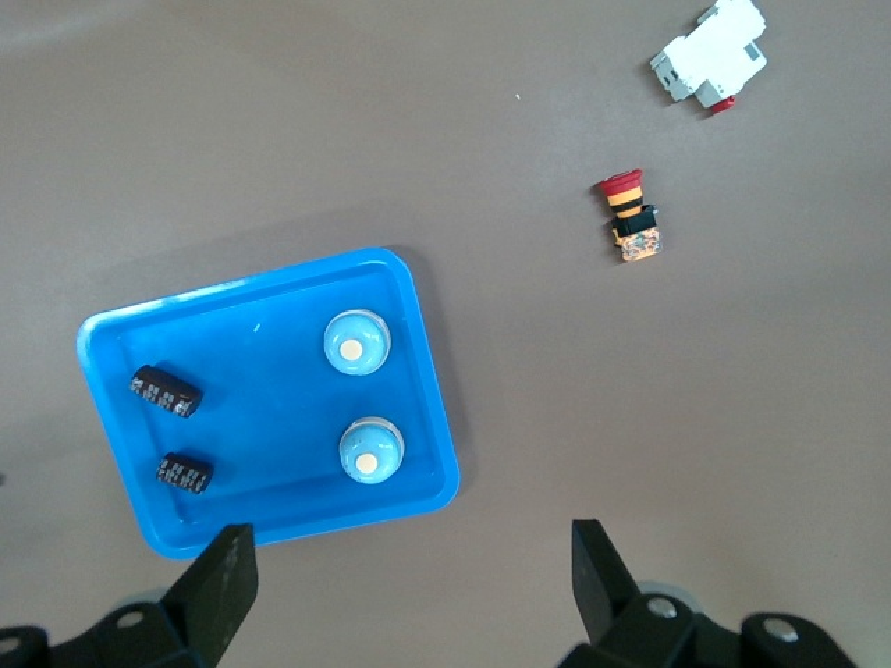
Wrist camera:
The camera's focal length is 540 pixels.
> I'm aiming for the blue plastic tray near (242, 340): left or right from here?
left
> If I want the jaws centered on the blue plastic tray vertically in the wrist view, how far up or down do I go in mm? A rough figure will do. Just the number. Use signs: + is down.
-13
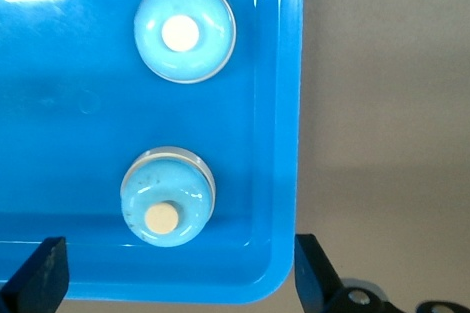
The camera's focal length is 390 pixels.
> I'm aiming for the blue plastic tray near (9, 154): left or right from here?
left
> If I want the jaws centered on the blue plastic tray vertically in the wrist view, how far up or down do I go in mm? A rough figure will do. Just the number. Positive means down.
-9
